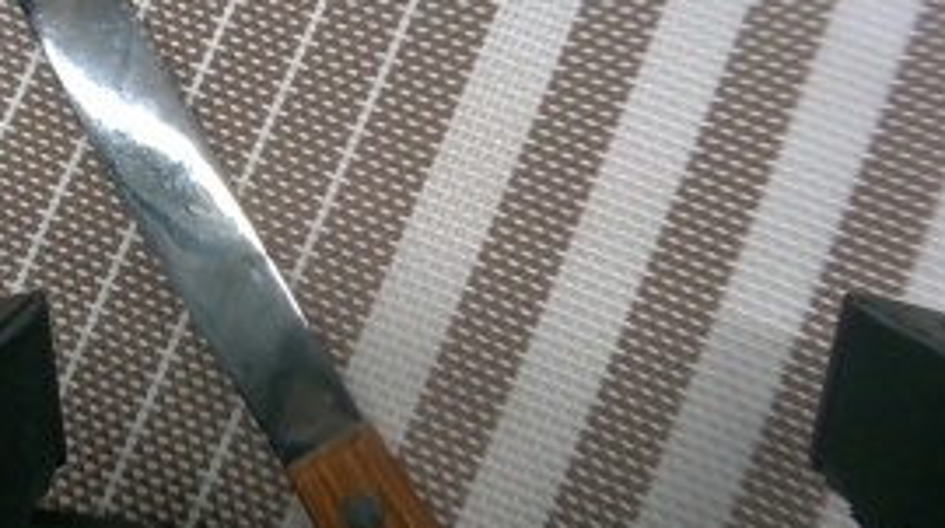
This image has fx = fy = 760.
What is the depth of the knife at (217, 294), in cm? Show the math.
True size ≈ 1.4 cm
Opposite edges: (189, 312), (270, 263)
Size in the image = √((270 − 189)² + (312 − 263)²) = 95 px
Depth = focal length × true size / size in the image = 760 × 1.4 / 95 = 11.2 cm
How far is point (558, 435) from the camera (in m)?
0.107
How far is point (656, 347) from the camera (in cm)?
10.8
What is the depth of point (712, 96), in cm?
11.1
